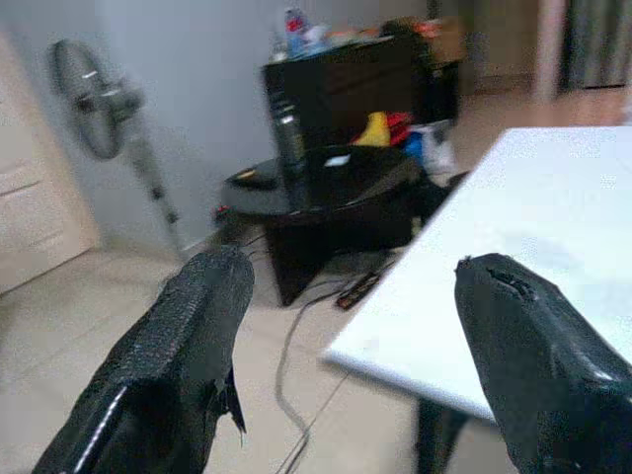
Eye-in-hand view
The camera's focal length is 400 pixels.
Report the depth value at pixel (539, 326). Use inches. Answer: Maybe 2.7 in.
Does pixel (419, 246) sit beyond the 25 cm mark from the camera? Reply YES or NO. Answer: YES
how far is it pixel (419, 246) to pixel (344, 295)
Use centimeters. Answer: My estimate is 93.3 cm.
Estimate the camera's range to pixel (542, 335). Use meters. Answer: It's about 0.067 m away.
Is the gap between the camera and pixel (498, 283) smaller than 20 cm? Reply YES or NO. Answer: YES
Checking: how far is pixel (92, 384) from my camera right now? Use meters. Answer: 0.060 m.
